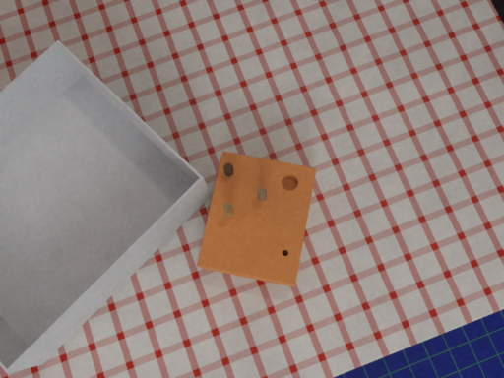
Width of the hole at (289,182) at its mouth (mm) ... 16 mm
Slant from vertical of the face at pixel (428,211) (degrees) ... 90°
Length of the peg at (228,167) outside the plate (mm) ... 17 mm
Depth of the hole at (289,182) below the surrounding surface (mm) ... 9 mm
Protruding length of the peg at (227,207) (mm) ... 29 mm
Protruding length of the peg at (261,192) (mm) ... 21 mm
